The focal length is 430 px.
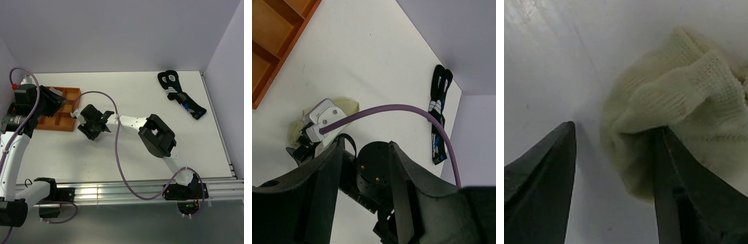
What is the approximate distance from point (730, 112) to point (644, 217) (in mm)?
54

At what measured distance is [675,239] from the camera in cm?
8.6

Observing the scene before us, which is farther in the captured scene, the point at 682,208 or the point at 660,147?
the point at 660,147

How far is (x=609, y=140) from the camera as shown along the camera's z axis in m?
0.149

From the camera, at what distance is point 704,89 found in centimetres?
13.0

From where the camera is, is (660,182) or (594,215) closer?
(660,182)

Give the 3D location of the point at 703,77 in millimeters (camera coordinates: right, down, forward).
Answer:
(23, -13, 129)

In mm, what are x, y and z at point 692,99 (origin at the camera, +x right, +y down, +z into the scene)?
(20, -7, 131)

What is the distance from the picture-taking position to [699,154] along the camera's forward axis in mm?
145

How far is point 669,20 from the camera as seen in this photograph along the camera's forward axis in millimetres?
137

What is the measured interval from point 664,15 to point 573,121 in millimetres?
48

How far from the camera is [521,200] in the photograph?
0.086 meters

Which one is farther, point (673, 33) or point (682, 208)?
point (673, 33)

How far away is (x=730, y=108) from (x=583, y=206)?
6.7 centimetres

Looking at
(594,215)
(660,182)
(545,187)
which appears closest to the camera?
(545,187)

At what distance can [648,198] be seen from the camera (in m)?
0.159

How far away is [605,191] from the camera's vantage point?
16.1cm

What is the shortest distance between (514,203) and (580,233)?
89 millimetres

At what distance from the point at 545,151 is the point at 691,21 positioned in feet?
0.202

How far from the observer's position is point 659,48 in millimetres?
141

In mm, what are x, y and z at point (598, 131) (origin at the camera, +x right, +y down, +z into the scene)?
(-9, 3, 153)

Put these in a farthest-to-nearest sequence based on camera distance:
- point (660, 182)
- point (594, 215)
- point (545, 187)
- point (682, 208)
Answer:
point (594, 215) > point (660, 182) > point (545, 187) > point (682, 208)

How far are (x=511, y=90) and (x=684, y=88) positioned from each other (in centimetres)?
6.1
